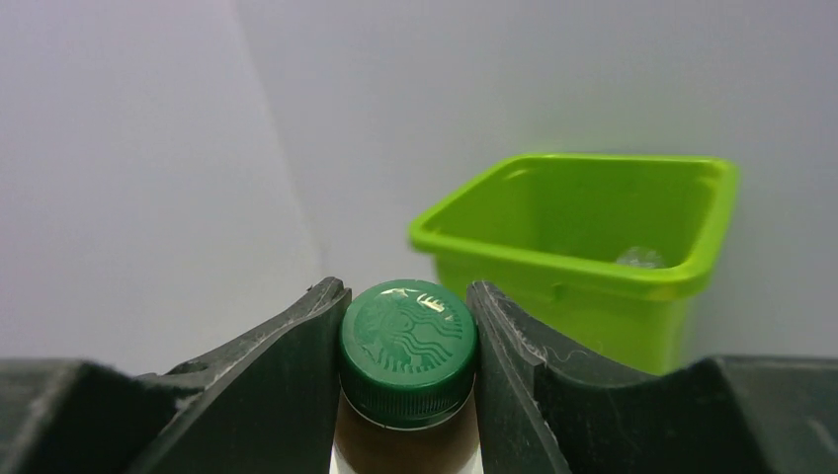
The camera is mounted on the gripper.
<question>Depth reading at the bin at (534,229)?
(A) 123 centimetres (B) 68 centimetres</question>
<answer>(B) 68 centimetres</answer>
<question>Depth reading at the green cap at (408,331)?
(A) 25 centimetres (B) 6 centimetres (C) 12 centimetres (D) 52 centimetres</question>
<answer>(C) 12 centimetres</answer>
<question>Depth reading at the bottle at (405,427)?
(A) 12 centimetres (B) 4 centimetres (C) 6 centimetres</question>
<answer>(A) 12 centimetres</answer>
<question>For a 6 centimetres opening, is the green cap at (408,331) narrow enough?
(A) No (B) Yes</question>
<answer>(B) Yes</answer>
